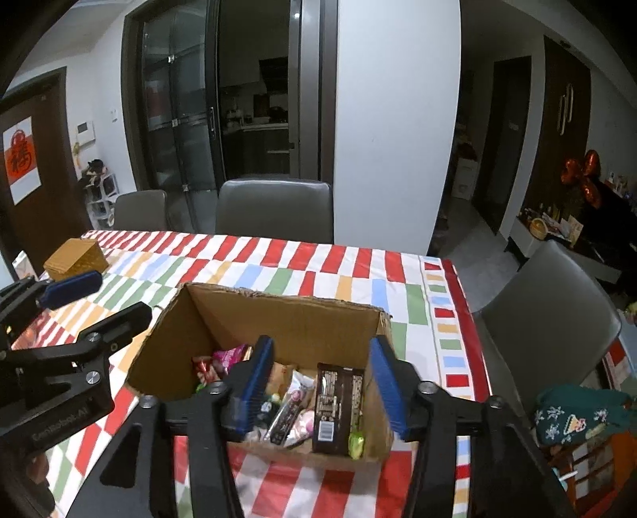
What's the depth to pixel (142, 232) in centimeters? 66.5
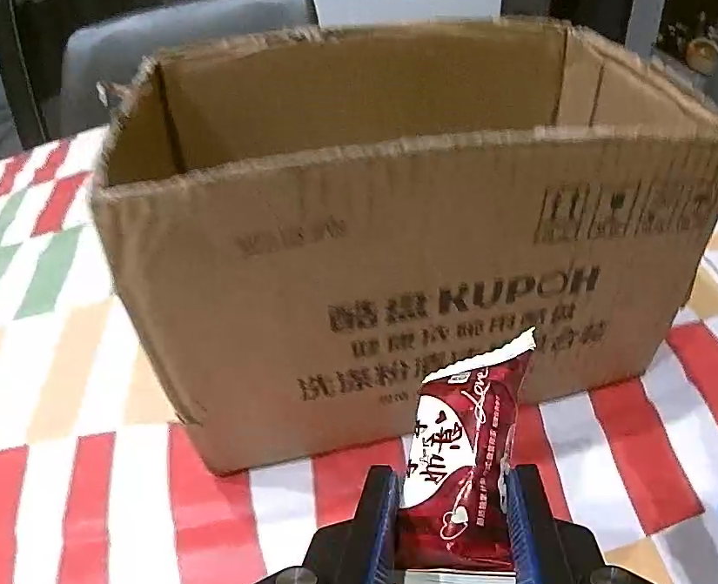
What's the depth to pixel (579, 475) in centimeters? 21.9
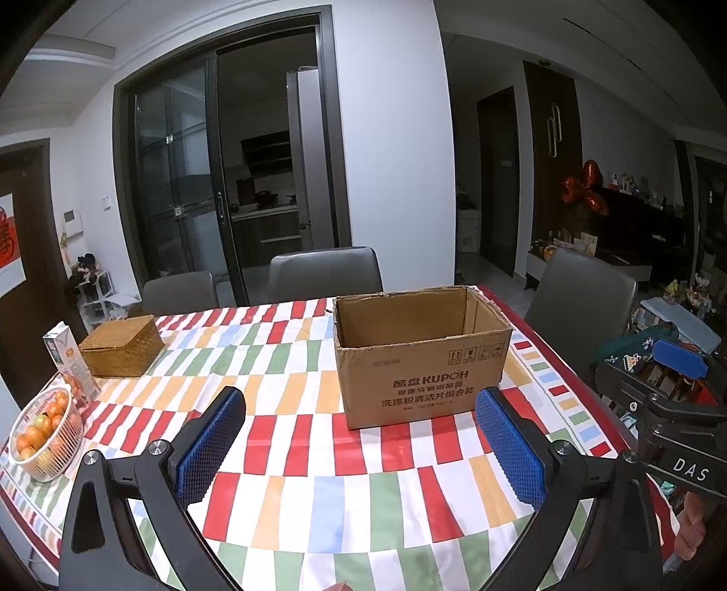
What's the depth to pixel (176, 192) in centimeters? 139.0
